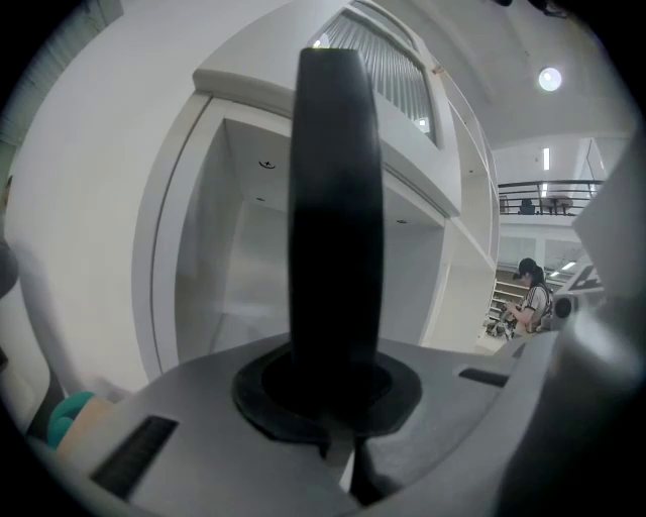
Input: What is the distance between the camera and the spot at 243,260? No need to be exact.
Output: Approx. 29 cm.
Input: If you measured from the camera, would the spot at 241,217 or the spot at 393,303 be closer?
Output: The spot at 393,303.
Input: How far away does the spot at 451,186 sit from the point where this was shot? No need to be exact.
Output: Approx. 14 cm.
Input: Is the spot at 408,215 in excess of 30 cm from the lens?
Output: No.
Input: How far is the spot at 206,181 from where the picture was taken? No need to be exact.
Output: Approx. 8 cm.
Input: What's the depth to the spot at 235,141? No need to be exact.
Output: Approx. 9 cm.
Input: In the actual world, the spot at 206,181 is how far from the spot at 235,141? No need to be exact.
Output: Approx. 4 cm.
Input: How distant is the spot at 241,217 from the spot at 408,215? No need to be exact.
Output: Approx. 28 cm.
